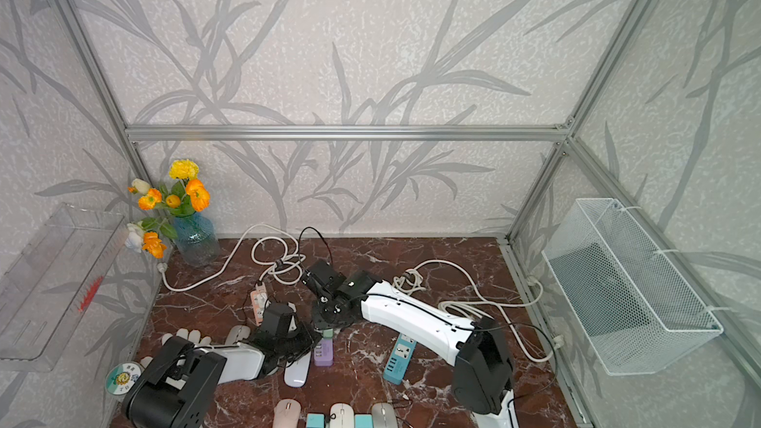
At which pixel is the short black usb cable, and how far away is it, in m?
(397, 401), 0.874 m
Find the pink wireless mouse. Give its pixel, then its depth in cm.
(287, 412), 82.8 cm
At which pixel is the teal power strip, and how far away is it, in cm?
(395, 371), 89.5 cm
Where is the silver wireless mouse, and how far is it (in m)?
(385, 419), 0.827 m
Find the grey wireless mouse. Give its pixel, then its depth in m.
(237, 331), 0.975 m
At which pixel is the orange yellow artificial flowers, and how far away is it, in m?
(186, 194), 0.807 m
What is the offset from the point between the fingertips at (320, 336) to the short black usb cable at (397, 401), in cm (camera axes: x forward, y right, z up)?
-7.3, 19.0, -14.5
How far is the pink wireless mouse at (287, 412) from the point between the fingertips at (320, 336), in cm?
20.9
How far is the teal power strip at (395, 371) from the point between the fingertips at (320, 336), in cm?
21.0
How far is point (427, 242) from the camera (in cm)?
122.3
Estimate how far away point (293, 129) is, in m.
0.958
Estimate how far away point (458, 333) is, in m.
0.528
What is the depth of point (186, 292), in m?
1.086
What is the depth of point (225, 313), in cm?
104.5
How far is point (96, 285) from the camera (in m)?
0.708
